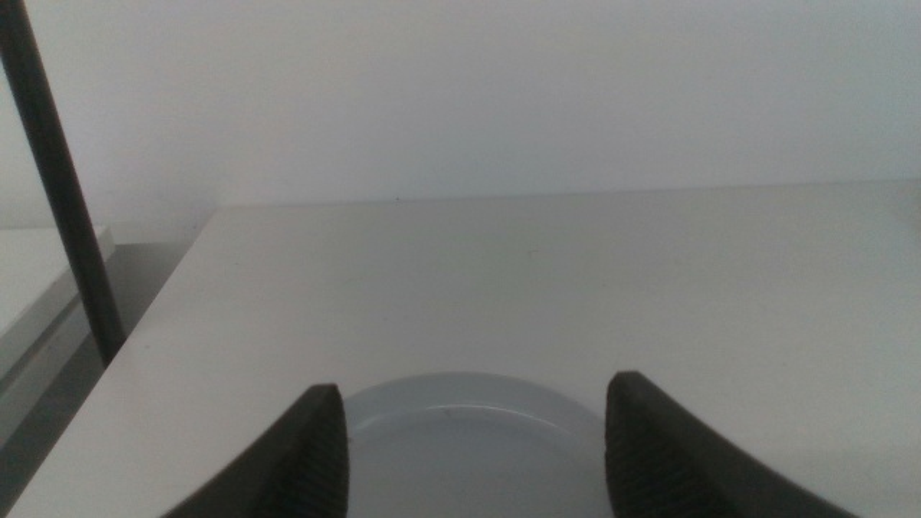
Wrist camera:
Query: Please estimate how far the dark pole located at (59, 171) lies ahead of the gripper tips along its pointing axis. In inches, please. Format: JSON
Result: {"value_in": 11.2}
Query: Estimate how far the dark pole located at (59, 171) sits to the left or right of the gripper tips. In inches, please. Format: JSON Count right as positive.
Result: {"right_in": -9.6}
